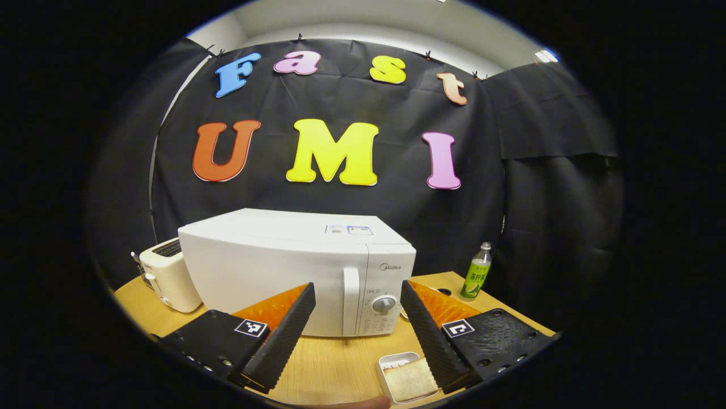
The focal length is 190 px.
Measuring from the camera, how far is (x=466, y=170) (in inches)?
30.32

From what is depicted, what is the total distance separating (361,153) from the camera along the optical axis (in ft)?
2.276

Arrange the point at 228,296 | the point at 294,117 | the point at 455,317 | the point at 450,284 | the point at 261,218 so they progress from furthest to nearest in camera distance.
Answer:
the point at 294,117, the point at 450,284, the point at 261,218, the point at 228,296, the point at 455,317

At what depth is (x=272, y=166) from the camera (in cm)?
62.8

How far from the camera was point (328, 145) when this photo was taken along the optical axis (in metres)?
0.668

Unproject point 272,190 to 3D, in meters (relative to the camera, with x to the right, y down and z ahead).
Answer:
(-0.339, -0.075, 0.636)

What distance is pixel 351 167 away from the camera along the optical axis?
0.692m

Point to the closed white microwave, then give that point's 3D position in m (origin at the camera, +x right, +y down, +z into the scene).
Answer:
(295, 267), at (-0.095, 0.099, 0.238)

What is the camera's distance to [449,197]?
2.496ft

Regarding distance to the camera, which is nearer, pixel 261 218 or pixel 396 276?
pixel 396 276

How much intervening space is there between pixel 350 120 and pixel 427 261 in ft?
2.550

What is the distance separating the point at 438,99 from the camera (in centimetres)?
71.5

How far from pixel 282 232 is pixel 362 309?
210 millimetres

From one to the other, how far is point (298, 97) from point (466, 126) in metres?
0.836

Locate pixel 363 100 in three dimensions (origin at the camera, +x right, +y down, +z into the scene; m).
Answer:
(0.013, -0.543, 0.678)

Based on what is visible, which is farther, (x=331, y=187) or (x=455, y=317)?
(x=331, y=187)

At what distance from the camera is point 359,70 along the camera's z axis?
2.134 ft

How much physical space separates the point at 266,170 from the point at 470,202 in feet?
3.045
